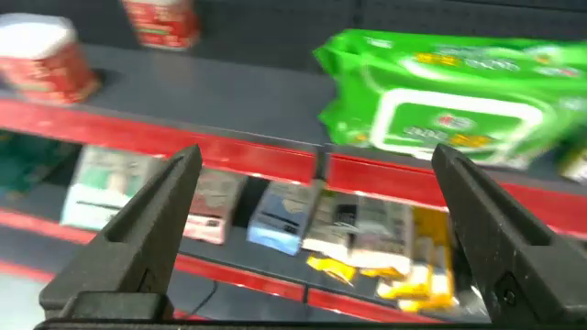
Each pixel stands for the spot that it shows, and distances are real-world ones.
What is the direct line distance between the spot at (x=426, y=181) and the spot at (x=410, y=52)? 119 mm
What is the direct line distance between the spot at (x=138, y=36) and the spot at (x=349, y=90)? 399 mm
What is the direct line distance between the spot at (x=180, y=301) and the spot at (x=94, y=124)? 761 mm
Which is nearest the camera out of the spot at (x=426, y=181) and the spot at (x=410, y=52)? the spot at (x=410, y=52)
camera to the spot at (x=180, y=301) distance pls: 929 mm
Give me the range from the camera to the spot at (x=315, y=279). 618 mm
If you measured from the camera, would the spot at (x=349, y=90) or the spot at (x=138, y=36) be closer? the spot at (x=349, y=90)
